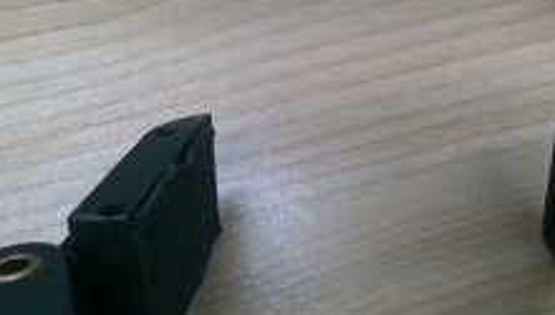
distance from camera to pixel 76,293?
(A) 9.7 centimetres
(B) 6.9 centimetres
B

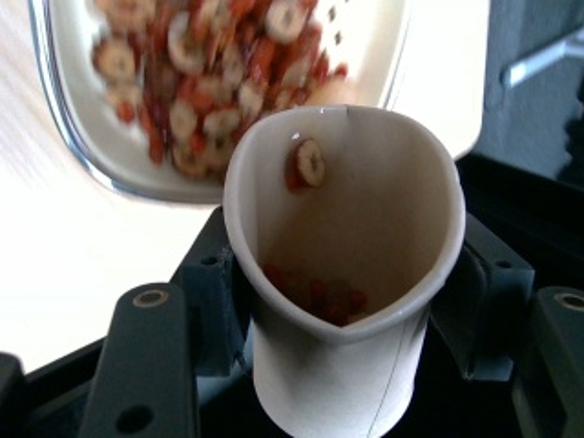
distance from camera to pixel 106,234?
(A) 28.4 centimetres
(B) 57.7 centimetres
A

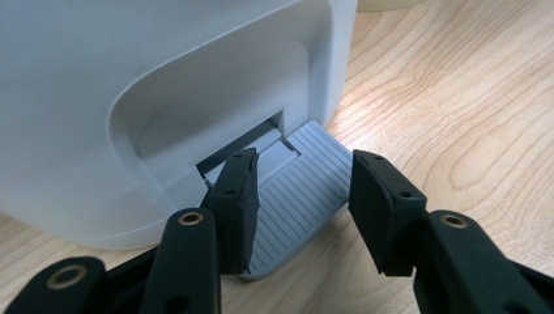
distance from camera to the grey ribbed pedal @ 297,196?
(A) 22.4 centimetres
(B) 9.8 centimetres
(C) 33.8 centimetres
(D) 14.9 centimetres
B

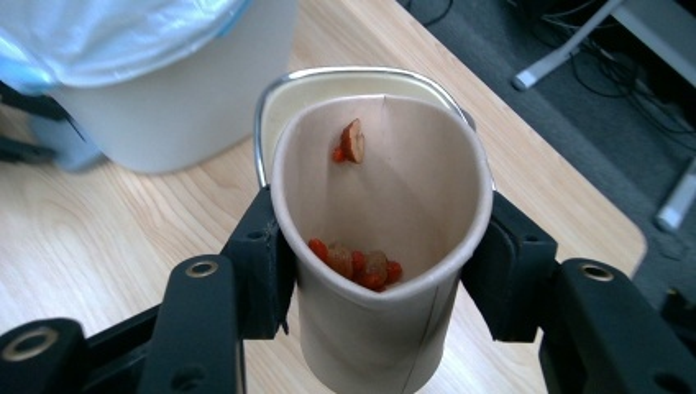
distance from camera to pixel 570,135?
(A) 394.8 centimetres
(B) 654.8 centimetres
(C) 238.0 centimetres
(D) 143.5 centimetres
D

